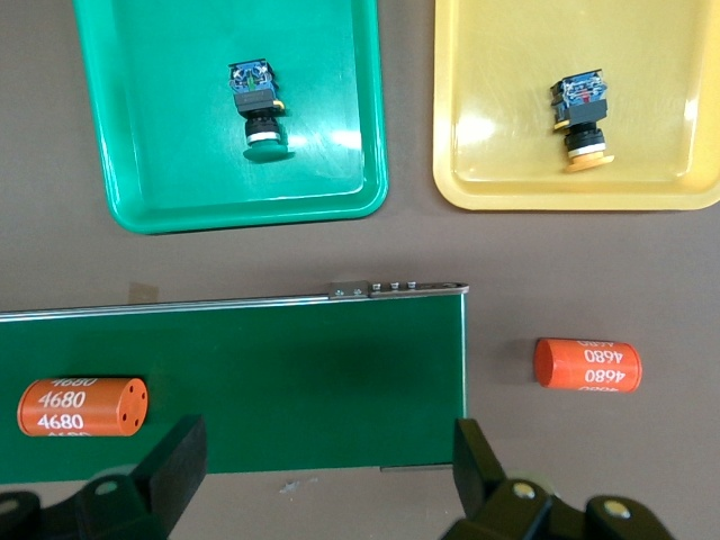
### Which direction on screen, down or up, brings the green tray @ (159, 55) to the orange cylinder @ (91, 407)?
down

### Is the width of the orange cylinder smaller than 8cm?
Yes

